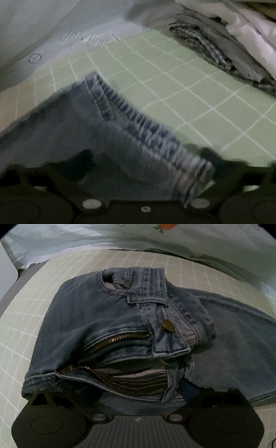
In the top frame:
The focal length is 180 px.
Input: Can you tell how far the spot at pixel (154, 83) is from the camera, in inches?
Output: Estimated at 9.7 in.
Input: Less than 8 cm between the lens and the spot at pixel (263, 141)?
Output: no
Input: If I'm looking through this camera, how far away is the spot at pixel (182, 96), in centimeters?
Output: About 21.9 cm.
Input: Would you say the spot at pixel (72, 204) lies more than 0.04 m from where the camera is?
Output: yes
